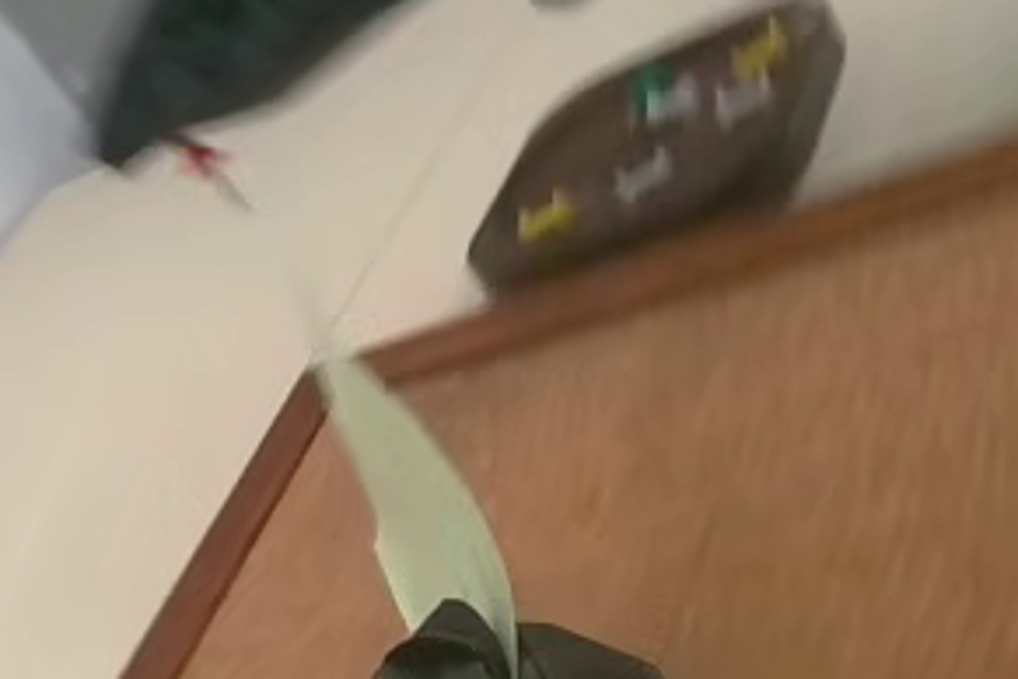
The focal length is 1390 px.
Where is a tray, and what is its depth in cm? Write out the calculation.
Position in the image: (659, 141)
Opposite edges: (470, 244), (839, 67)
Span in pixels = sqrt((839 - 470)^2 + (244 - 67)^2) = 409 px
True span ≈ 9.5 cm
Depth = focal length * true span / span in pixels = 1390 * 9.5 / 409 = 32.3 cm
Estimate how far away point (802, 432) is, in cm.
21.4
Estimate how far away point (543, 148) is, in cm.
36.4
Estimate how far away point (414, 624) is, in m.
0.111
